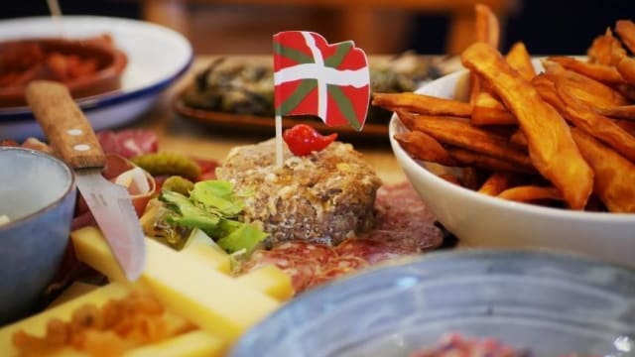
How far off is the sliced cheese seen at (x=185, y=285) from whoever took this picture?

46.0 cm

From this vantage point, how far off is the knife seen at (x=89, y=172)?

52.8 cm

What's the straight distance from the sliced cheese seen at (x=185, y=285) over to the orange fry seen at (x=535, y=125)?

14.5 cm

